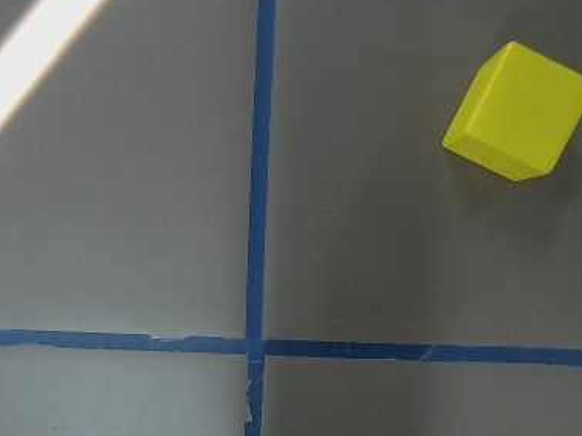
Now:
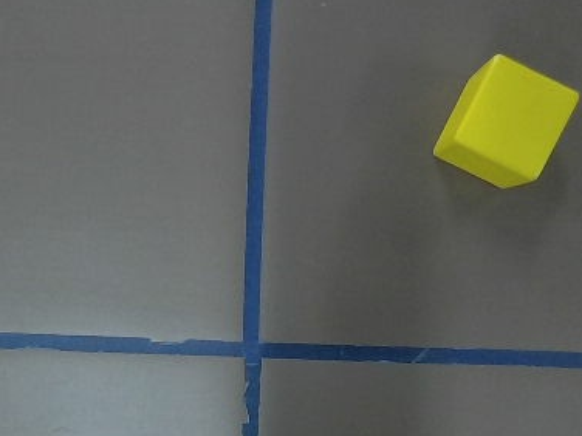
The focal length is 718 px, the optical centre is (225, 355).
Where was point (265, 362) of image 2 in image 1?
[268, 360]
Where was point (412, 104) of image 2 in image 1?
[421, 93]
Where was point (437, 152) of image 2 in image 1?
[447, 143]
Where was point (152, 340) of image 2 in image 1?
[152, 337]
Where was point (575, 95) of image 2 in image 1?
out of view
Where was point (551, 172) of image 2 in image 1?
[565, 164]
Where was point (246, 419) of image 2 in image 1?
[249, 418]
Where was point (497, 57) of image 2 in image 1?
[511, 45]
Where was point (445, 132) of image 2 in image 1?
[455, 122]
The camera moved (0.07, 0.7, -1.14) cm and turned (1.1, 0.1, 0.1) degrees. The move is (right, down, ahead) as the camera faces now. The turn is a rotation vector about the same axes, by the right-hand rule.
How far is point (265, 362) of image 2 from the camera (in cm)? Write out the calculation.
Same point in image 1: (268, 360)
Lens distortion: small
Corrected for the turn = (268, 360) rotated by (-1.1, -0.1, -0.1) degrees = (267, 374)
Disparity in y = 374 - 362 = 12 px
Pixels from centre = 374 - 355 = 19 px
Depth = (focal length · move down - pixels from centre · move ahead) / disparity = (718 · 0.7 - 19 · (-1.14)) / 12 = (502.6 - (-21.66)) / 12 = 524.26 / 12 = 43.7 cm
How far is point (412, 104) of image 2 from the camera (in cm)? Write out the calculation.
Same point in image 1: (421, 93)
Lens distortion: small
Corrected for the turn = (421, 93) rotated by (-1.1, -0.1, -0.1) degrees = (418, 108)
Disparity in x = 418 - 412 = 6 px, too small to triangulate
Depth ≈ 42.2 cm
